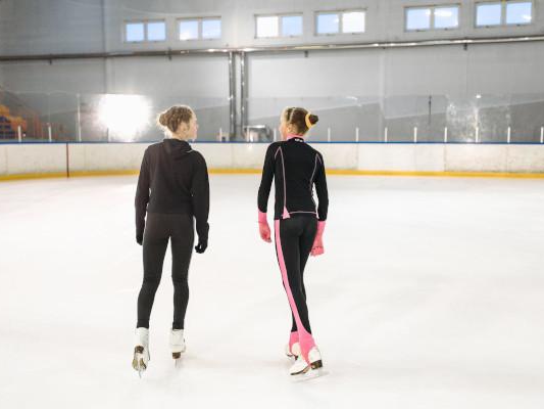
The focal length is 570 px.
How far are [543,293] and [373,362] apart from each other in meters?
1.89

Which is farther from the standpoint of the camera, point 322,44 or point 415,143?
point 322,44

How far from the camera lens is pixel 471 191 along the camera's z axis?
36.8ft

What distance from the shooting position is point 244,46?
1965 centimetres

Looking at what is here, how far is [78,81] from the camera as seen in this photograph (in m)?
20.9

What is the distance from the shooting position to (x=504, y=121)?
49.9 ft

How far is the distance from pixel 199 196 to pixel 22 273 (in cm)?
270

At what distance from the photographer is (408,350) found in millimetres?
3054

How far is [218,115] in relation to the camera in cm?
1836

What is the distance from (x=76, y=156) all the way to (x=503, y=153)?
11.0m

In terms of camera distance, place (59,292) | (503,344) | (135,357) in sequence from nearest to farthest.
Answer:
(135,357)
(503,344)
(59,292)

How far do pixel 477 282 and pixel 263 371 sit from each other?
91.8 inches

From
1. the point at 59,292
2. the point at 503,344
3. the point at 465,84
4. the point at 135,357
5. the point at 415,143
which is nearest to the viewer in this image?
the point at 135,357

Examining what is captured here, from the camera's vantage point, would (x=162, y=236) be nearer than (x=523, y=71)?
Yes

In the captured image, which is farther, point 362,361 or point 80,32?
point 80,32

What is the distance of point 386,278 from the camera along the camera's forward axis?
454 cm

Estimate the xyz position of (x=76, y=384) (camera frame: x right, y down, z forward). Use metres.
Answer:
(-0.89, 0.82, 2.60)

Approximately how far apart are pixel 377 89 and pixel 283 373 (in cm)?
1697

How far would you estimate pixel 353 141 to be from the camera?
16.7 m

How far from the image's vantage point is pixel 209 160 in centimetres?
1598

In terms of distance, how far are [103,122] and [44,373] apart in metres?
13.4

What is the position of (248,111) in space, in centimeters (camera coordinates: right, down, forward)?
(-78, -305, 1888)

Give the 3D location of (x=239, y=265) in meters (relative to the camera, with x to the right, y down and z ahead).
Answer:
(-0.28, 0.53, 4.98)
